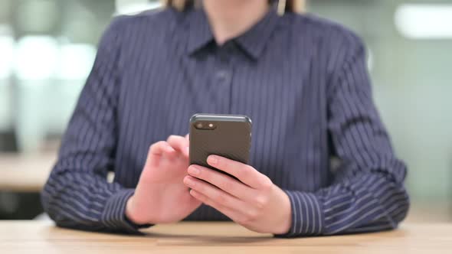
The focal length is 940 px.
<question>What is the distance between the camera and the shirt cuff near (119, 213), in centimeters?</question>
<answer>Around 118.0 cm</answer>
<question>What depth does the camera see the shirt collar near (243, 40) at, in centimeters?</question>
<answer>Around 138.1 cm</answer>
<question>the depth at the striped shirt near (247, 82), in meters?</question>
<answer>Around 1.367 m</answer>
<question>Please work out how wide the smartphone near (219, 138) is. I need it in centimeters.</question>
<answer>Around 6.8 cm</answer>
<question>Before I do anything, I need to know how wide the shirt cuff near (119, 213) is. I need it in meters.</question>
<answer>Around 0.062 m</answer>
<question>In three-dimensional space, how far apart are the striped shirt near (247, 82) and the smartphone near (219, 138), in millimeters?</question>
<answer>Around 314 mm</answer>
